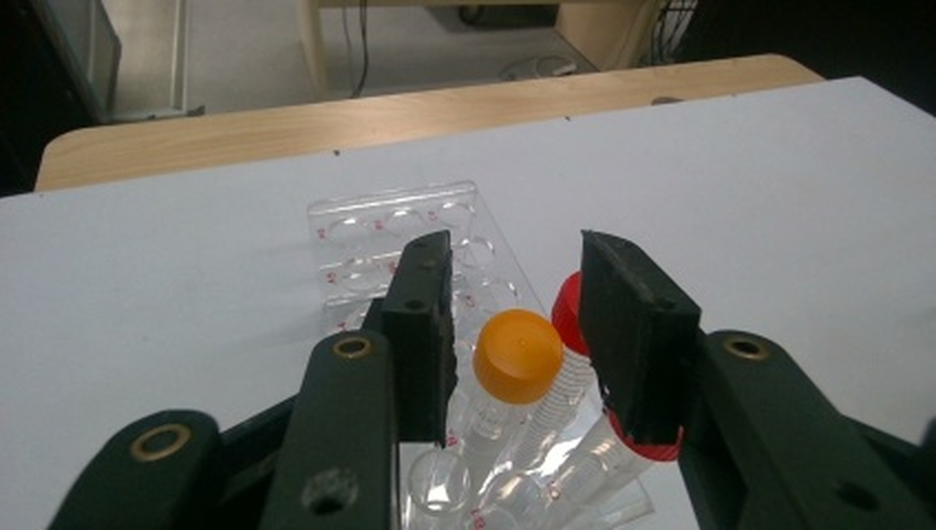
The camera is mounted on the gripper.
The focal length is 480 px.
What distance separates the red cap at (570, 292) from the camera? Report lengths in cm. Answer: 10.5 cm
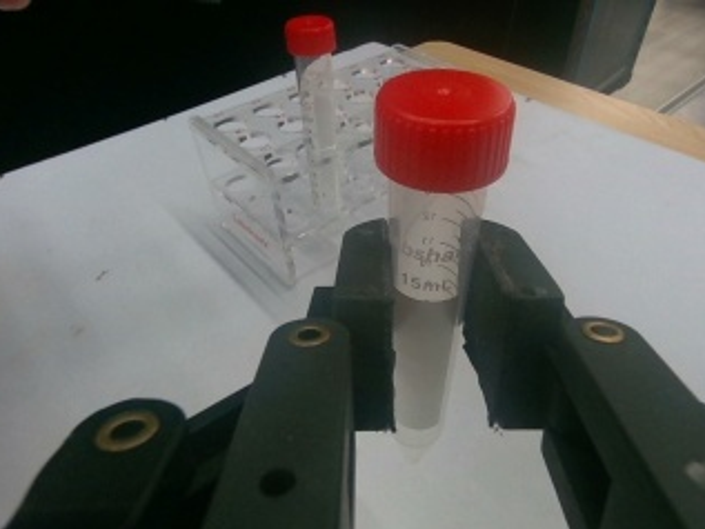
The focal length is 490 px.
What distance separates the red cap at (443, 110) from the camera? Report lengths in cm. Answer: 6.3 cm
